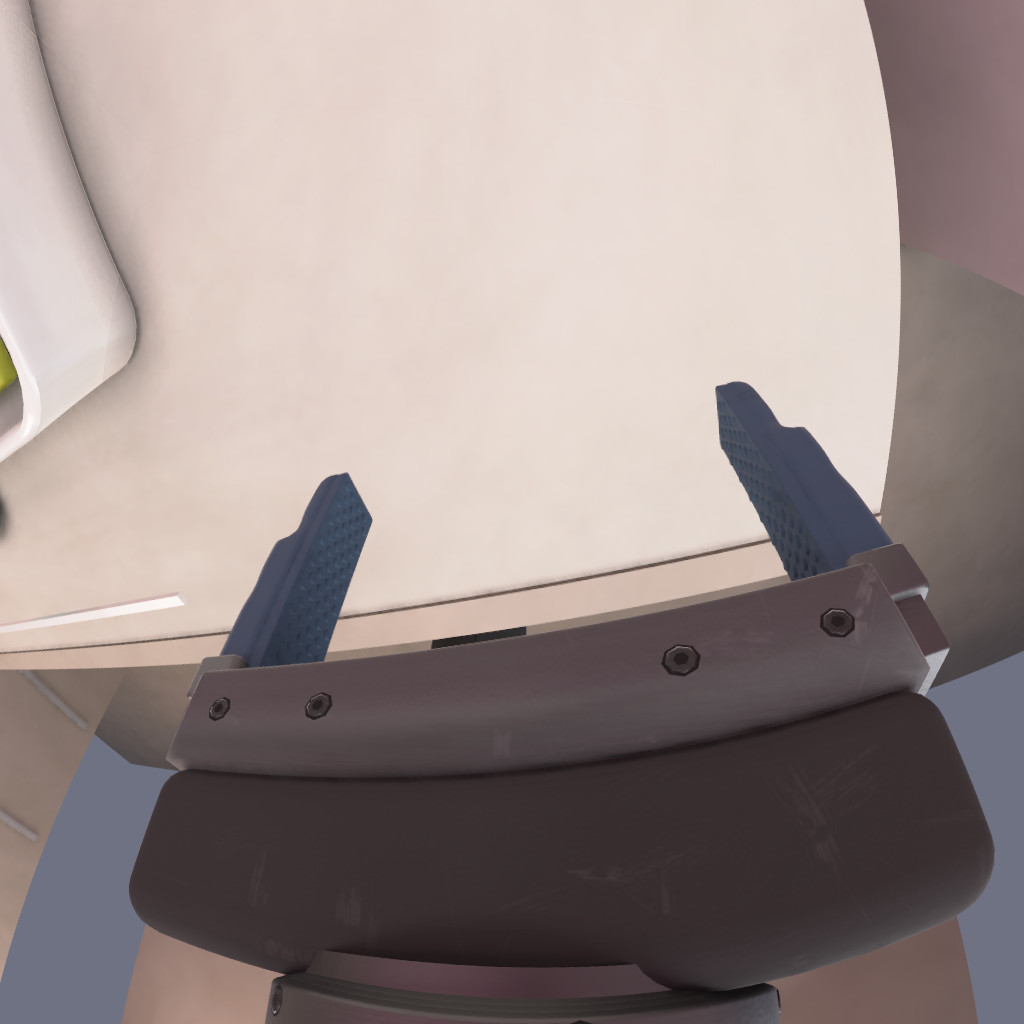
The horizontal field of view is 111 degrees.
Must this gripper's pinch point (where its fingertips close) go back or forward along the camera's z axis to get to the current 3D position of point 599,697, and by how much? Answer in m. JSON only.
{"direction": "back", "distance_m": 0.094}

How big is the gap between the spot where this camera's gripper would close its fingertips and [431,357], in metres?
0.244

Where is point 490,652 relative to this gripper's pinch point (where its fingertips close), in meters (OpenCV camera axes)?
(-0.008, 0.035, -0.084)

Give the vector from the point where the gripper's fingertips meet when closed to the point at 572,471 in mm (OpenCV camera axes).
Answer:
(43, -16, 271)

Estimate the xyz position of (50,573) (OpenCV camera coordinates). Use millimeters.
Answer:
(-652, 87, 548)

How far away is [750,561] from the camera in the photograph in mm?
470

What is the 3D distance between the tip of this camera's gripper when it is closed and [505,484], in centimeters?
28.1

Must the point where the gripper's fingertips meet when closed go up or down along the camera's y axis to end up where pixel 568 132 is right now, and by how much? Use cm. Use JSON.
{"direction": "up", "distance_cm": 22.0}

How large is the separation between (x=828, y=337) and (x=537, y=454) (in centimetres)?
24.9

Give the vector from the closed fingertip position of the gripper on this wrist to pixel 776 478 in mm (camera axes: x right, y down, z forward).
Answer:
(49, 9, -53)

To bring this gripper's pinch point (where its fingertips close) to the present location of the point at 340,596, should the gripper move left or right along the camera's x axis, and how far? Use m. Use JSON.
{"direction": "left", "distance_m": 0.052}

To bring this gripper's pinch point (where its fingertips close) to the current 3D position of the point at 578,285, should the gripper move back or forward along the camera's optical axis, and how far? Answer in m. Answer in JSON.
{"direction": "forward", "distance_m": 0.180}

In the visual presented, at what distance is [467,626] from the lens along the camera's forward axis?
0.537 metres

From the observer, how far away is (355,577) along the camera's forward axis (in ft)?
1.666

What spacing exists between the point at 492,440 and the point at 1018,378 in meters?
1.652

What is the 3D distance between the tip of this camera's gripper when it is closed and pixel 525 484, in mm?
280

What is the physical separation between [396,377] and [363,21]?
0.855 feet

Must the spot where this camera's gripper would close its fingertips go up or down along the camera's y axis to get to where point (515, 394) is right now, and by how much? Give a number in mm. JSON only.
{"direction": "up", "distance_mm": 70}

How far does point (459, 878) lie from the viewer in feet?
0.148

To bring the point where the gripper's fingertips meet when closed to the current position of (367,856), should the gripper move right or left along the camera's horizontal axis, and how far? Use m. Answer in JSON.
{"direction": "left", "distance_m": 0.022}
